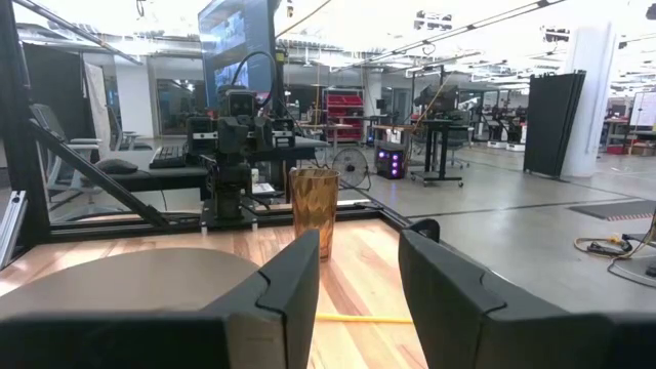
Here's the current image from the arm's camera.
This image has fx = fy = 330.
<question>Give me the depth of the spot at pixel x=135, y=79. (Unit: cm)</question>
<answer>Roughly 536.7 cm.</answer>
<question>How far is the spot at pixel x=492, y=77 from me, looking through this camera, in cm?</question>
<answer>The depth is 667.6 cm.</answer>
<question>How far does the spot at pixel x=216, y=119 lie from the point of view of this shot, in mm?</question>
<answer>Around 630 mm.</answer>
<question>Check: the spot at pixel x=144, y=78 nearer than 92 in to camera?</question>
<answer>No.</answer>
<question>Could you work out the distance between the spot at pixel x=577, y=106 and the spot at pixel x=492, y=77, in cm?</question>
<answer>Estimated: 157.7 cm.</answer>
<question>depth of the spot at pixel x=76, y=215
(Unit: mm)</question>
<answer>834 mm.</answer>
